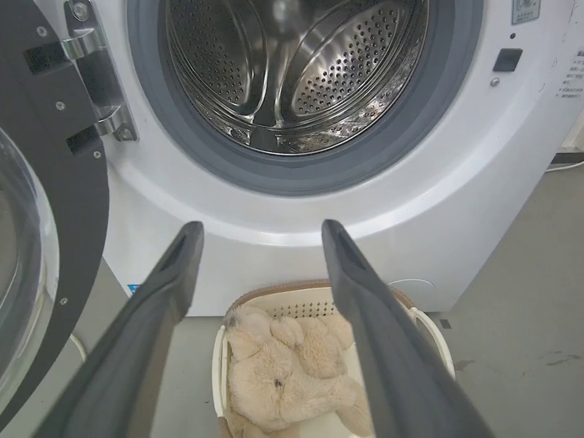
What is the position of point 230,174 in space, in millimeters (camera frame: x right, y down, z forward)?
(-80, -57, 378)

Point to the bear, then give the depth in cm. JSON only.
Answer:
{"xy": [280, 378], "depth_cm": 38.7}

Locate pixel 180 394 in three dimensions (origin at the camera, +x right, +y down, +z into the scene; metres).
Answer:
(-0.197, 0.308, 0.509)

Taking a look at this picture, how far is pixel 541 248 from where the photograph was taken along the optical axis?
0.755 metres

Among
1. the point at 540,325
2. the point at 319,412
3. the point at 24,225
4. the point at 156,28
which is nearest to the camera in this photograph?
the point at 24,225

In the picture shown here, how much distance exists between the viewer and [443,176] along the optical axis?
388 mm

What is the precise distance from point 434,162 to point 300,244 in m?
0.209

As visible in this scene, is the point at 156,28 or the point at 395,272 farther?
the point at 395,272

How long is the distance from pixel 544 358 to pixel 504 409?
143 mm

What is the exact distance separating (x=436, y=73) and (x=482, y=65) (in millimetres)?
43

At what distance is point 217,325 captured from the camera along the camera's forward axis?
595 mm

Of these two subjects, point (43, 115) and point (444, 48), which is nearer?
point (43, 115)

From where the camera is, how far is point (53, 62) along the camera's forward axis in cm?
23.0

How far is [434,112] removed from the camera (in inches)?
13.13

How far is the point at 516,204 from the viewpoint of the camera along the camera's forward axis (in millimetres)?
405

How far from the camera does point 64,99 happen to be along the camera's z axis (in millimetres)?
239

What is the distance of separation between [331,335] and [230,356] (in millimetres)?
160

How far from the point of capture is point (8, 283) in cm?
24.0
